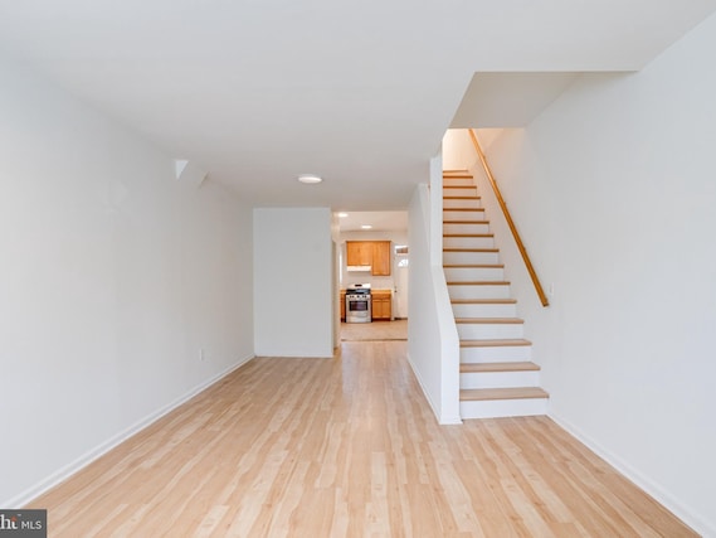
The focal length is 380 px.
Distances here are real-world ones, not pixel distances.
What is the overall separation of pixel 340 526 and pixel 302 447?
86 cm

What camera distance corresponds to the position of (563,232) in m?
2.85

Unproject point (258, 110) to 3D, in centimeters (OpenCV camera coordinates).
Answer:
(-61, -97, 233)

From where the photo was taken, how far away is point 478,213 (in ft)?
15.7

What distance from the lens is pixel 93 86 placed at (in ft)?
6.79

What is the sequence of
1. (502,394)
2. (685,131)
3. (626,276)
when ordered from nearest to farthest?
(685,131) < (626,276) < (502,394)

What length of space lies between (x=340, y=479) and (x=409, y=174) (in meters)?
2.77

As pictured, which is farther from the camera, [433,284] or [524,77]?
[433,284]

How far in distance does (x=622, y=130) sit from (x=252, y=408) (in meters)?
3.37

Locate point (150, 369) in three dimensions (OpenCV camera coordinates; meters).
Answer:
(-1.60, 0.77, 2.95)

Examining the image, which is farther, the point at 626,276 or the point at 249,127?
the point at 249,127

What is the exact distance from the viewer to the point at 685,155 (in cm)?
175

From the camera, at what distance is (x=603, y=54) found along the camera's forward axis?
181cm

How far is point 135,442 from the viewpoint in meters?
2.62

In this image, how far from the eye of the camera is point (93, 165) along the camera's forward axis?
2381mm

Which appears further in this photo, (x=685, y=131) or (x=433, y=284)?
(x=433, y=284)

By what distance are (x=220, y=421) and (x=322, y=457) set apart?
1057 millimetres

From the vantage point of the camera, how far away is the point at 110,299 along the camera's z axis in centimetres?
250

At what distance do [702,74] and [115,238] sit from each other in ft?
10.9

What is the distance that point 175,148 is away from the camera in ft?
9.94

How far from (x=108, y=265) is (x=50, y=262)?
17.5 inches

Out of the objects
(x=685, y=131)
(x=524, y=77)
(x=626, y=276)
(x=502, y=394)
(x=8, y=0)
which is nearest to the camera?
(x=8, y=0)

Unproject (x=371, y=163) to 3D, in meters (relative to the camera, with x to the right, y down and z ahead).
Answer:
(0.13, -0.95, 3.41)
